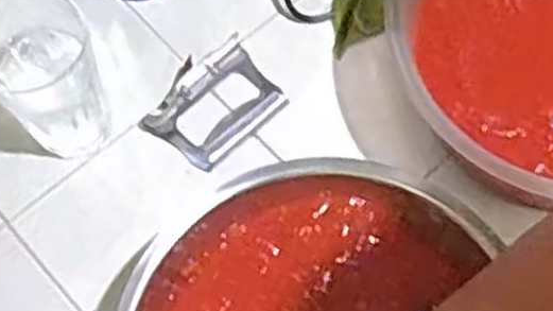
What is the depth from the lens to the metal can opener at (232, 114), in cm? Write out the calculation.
Edge pixels: (145, 133), (241, 45)
Physical size across the line of sight ≈ 11.0 cm
Apparent size = √((241 - 145)² + (133 - 45)²) = 130 px
Focal length ≈ 840 px
Depth = focal length · physical size / apparent size = 840 · 11.0 / 130 = 71.1 cm
